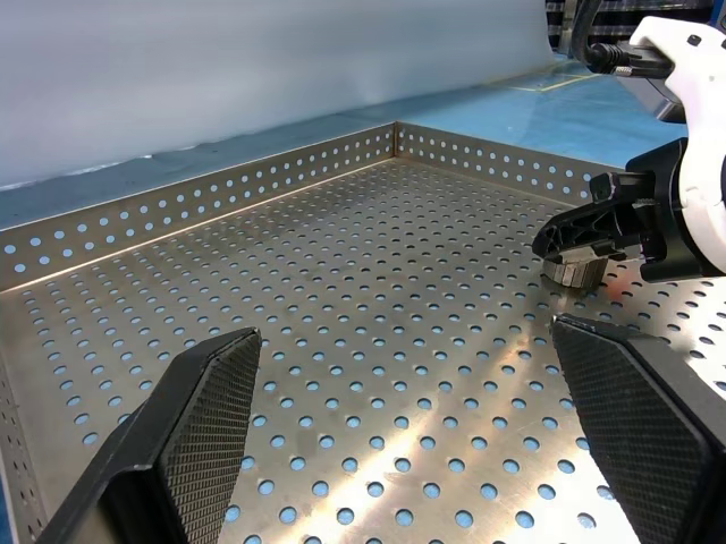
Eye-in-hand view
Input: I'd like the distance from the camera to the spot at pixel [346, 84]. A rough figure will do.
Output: Maybe 663 mm.
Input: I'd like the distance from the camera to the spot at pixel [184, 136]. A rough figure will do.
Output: Maybe 551 mm.
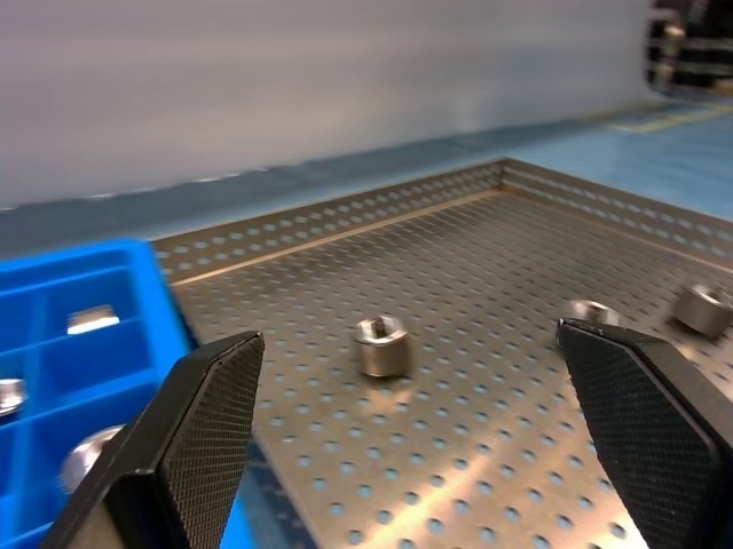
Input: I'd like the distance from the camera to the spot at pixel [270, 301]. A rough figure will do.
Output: Maybe 338 mm.
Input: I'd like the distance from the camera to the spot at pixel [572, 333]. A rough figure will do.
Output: Maybe 100 mm.
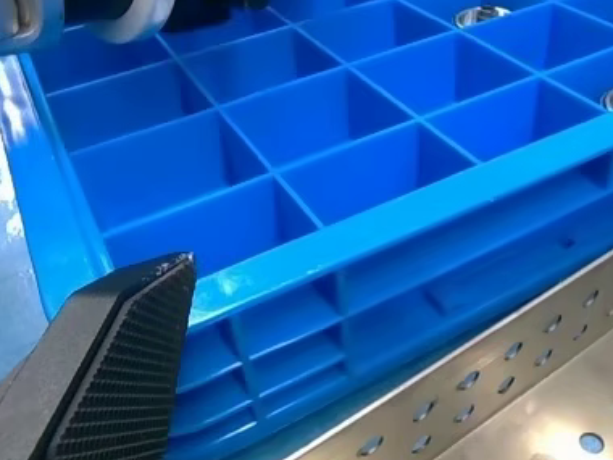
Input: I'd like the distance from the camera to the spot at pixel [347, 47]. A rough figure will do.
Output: Maybe 319 mm.
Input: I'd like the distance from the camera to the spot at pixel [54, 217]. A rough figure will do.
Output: Maybe 177 mm.
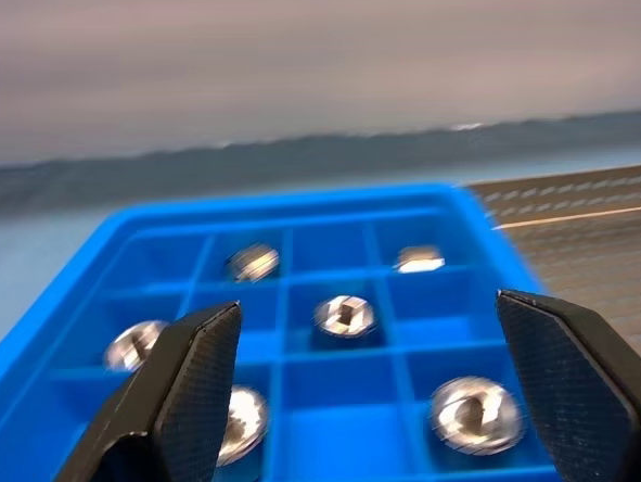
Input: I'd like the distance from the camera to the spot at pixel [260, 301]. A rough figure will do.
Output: Maybe 239 mm.
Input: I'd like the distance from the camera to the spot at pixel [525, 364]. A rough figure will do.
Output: Maybe 90 mm.
